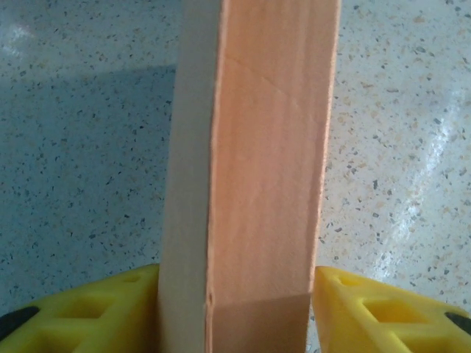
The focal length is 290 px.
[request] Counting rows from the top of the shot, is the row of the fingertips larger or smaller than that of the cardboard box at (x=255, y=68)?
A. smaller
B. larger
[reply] B. larger
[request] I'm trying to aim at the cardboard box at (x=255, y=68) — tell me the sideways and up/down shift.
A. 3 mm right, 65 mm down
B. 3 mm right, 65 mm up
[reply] B. 3 mm right, 65 mm up
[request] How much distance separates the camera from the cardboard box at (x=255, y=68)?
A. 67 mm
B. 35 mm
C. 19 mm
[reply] A. 67 mm
